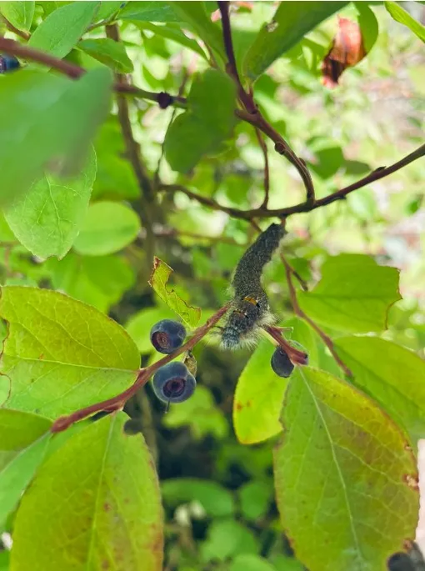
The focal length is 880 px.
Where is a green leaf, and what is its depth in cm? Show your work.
Location: (258, 398)
Opposite edges: (253, 443), (265, 339)
Span in pixels = sqrt((265 - 253)^2 + (443 - 339)^2) = 105 px
Real span ≈ 2.4 cm
Depth = focal length * real span / span in pixels = 880 * 2.4 / 105 = 20.1 cm
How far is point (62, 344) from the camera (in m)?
0.16
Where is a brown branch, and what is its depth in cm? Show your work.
Location: (139, 379)
Opposite edges: (52, 431), (227, 308)
Span in pixels = sqrt((227 - 52)^2 + (431 - 308)^2) = 214 px
Real span ≈ 3.8 cm
Depth = focal length * real span / span in pixels = 880 * 3.8 / 214 = 15.6 cm
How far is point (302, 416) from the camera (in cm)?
16.8
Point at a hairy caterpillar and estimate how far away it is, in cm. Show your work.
Location: (250, 291)
Opposite edges: (233, 348), (272, 224)
Span in pixels = sqrt((272 - 233)^2 + (348 - 224)^2) = 130 px
Real span ≈ 2.6 cm
Depth = focal length * real span / span in pixels = 880 * 2.6 / 130 = 17.6 cm
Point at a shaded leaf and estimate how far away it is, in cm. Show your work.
Location: (342, 476)
Opposite edges: (316, 369), (366, 569)
Span in pixels = sqrt((366 - 316)^2 + (569 - 369)^2) = 206 px
Real span ≈ 3.8 cm
Depth = focal length * real span / span in pixels = 880 * 3.8 / 206 = 16.2 cm
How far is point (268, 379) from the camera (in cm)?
20.3
